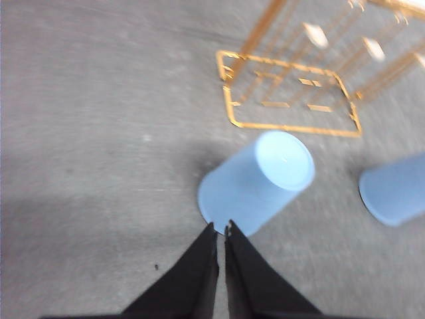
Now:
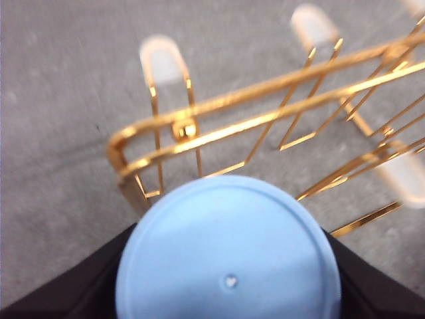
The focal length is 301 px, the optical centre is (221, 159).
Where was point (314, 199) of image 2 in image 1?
[310, 111]
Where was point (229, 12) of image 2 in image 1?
[286, 9]
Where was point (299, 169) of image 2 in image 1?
[305, 95]
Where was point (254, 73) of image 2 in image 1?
[293, 42]
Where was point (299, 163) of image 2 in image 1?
[306, 93]
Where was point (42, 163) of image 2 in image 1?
[168, 25]
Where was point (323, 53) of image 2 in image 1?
[332, 52]
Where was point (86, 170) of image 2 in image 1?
[191, 40]
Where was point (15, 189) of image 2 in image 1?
[151, 30]
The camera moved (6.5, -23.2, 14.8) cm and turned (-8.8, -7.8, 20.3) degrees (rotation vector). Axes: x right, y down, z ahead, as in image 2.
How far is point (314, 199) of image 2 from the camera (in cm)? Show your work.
Match in image 1: (310, 111)
Lens distortion: small
With the camera's turn undone = (310, 111) rotated by (8.8, 7.8, -20.3) degrees = (328, 21)
Parallax in y = 21 - 199 = -178 px
Pixels from centre = 21 - 159 = -138 px
Depth = (focal length * move down - pixels from centre * move ahead) / parallax = (301 * (-23.2) - (-138) * 14.8) / (-178) = (-6983.2 - (-2042.4)) / (-178) = -4940.8 / (-178) = 27.8 cm
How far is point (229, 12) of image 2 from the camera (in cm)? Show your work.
Match in image 1: (286, 9)
Lens distortion: small
With the camera's turn undone = (286, 9) rotated by (8.8, 7.8, -20.3) degrees = (265, -82)
Parallax in y = -82 - 12 = -94 px
Pixels from centre = -82 - 159 = -241 px
Depth = (focal length * move down - pixels from centre * move ahead) / parallax = (301 * (-23.2) - (-241) * 14.8) / (-94) = (-6983.2 - (-3566.8)) / (-94) = -3416.4 / (-94) = 36.3 cm
